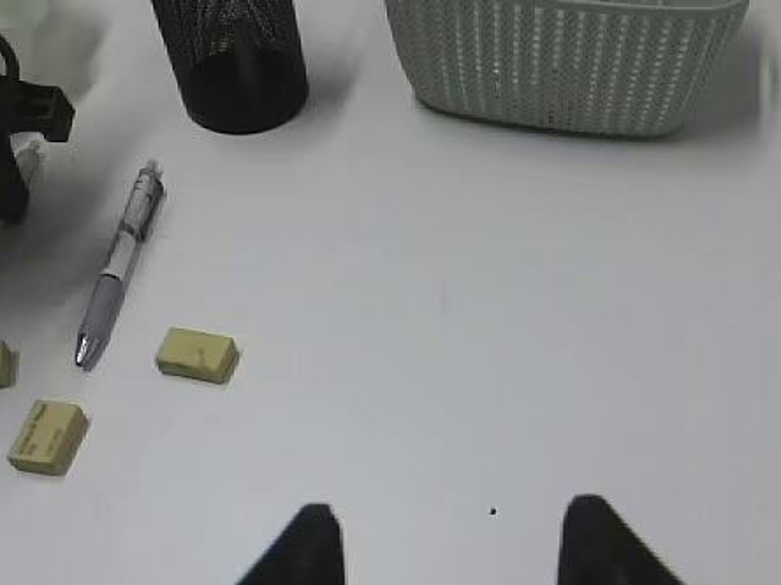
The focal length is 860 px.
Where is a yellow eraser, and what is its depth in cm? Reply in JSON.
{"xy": [55, 429], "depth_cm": 38.0}
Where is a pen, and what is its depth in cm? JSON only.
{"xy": [97, 325], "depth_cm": 42.1}
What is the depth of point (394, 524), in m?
0.36
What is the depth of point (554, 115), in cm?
50.0
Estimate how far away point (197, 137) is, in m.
0.52
